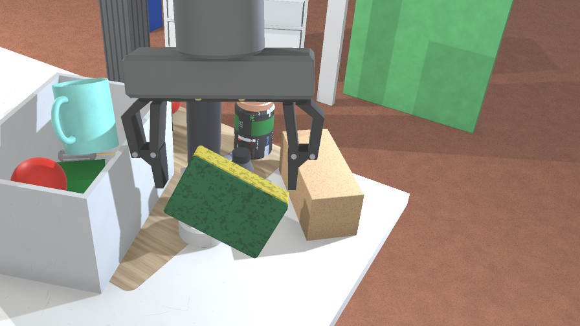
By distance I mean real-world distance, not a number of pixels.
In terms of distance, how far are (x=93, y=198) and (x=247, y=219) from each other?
0.329 meters

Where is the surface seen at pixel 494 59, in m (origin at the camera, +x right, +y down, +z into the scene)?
(0.854, -0.432, 2.434)

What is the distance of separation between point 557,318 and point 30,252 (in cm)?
156.1

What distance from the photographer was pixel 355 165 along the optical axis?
2.360 meters

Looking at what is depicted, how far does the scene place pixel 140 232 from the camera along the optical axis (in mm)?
924

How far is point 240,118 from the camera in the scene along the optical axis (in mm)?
1066

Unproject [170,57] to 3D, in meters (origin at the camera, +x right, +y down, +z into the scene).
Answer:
(-0.090, -0.080, 0.438)

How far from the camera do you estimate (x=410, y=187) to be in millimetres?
2264

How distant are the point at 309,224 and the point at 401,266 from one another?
1.067 m

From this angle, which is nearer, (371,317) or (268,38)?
(371,317)

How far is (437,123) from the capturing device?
2694 mm

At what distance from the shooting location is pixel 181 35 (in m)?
0.428

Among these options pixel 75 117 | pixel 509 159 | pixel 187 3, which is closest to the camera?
pixel 187 3

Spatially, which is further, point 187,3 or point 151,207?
point 151,207

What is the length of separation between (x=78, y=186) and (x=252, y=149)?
13.24 inches

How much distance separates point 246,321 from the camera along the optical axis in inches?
31.33

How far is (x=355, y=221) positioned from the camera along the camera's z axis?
93.9cm
